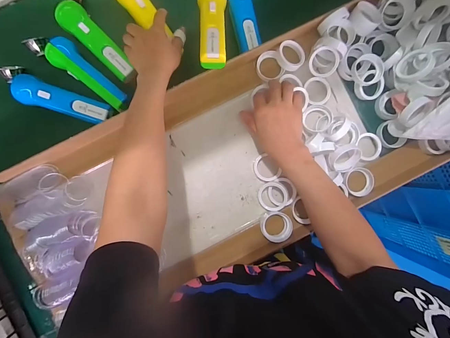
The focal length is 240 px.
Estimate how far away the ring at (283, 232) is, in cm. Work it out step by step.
Edges: (260, 227), (293, 227)
Actual size ≈ 5.9 cm
Size in pixels = 293 - 260 = 33 px
Depth = focal length · actual size / size in pixels = 240 · 5.9 / 33 = 42.9 cm
